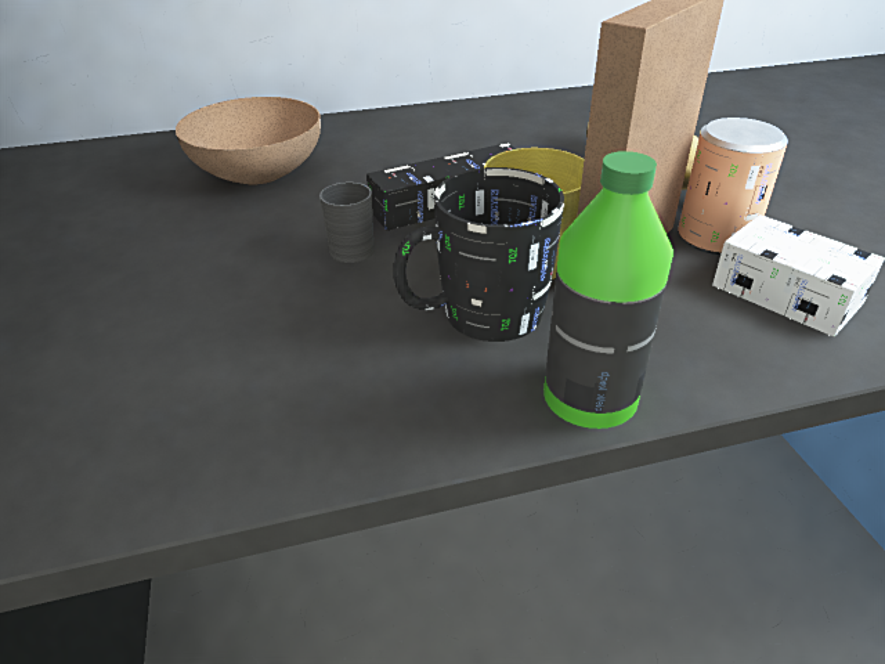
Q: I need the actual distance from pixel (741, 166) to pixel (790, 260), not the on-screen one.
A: 0.10 meters
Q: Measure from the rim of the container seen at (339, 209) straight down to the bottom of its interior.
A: 0.06 meters
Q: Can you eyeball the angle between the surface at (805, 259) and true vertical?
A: 90°
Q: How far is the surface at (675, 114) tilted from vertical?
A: 0°
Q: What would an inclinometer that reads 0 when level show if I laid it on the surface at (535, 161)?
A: 90°
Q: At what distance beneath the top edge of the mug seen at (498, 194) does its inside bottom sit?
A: 0.11 meters
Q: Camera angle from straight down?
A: 52°
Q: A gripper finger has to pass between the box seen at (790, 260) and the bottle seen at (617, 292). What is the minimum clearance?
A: 0.16 meters
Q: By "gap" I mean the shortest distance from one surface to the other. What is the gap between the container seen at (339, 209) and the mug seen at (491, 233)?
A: 0.10 meters
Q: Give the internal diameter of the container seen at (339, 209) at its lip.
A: 0.04 meters
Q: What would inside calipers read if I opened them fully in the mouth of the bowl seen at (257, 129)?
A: 0.16 meters
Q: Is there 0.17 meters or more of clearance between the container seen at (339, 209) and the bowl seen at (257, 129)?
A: no
